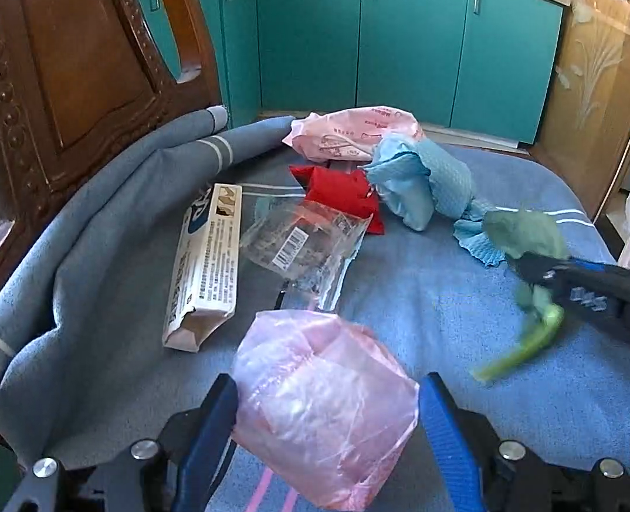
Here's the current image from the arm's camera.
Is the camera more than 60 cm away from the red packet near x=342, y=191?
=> No
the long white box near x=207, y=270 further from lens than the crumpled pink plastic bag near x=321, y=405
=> Yes
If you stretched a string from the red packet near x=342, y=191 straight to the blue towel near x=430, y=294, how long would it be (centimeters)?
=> 10.1 cm
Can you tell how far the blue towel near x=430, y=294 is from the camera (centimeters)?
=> 22.1 cm
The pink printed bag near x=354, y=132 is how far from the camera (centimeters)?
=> 33.6 cm
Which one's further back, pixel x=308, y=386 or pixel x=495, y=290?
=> Pixel x=495, y=290
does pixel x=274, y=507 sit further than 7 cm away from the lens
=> Yes
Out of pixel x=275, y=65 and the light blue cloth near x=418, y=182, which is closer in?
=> The light blue cloth near x=418, y=182
